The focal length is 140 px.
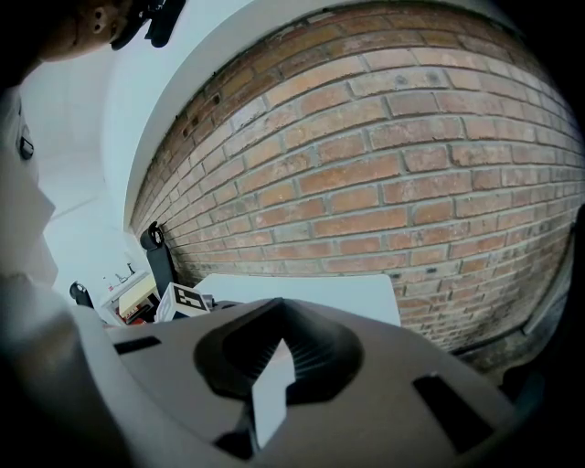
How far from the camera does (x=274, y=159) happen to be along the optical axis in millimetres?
315

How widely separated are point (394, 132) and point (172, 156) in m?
0.768

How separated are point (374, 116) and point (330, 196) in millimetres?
194

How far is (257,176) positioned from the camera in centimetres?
35.2

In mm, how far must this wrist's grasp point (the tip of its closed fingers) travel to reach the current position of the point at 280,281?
371

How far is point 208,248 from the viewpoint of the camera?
0.590m

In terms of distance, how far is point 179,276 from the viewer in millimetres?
1010

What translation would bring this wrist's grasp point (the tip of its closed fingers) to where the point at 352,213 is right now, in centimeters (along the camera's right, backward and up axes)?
(15.3, -19.5, 9.9)

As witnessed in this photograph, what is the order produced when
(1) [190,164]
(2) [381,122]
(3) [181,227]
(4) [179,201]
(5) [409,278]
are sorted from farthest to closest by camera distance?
1. (3) [181,227]
2. (4) [179,201]
3. (1) [190,164]
4. (5) [409,278]
5. (2) [381,122]

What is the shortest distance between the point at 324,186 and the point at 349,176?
6.0 cm

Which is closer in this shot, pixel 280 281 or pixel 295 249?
pixel 295 249

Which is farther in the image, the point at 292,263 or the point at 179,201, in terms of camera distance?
the point at 179,201

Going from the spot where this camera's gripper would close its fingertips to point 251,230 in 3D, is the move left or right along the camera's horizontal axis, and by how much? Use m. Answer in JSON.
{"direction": "left", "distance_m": 0.115}

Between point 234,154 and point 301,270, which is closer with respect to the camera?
point 234,154

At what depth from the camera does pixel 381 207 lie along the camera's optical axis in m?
0.269

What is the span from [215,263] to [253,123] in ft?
1.996

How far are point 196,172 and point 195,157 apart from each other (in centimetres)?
5.4

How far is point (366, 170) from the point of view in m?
0.251

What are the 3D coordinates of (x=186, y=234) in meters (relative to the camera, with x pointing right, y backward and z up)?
(-0.538, -0.632, -0.006)

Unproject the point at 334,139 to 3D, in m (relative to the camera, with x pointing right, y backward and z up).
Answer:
(0.094, -0.249, 0.197)

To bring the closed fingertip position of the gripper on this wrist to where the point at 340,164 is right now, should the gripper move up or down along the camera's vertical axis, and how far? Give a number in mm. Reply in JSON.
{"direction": "up", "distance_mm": 201}

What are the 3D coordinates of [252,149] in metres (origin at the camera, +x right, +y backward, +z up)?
(-0.095, -0.323, 0.219)

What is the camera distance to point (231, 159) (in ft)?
1.170

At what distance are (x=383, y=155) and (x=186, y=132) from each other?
62.5cm

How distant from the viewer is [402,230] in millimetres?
268

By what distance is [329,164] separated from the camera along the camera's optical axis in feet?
0.906

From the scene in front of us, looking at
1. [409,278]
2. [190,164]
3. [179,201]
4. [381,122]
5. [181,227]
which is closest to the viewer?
[381,122]
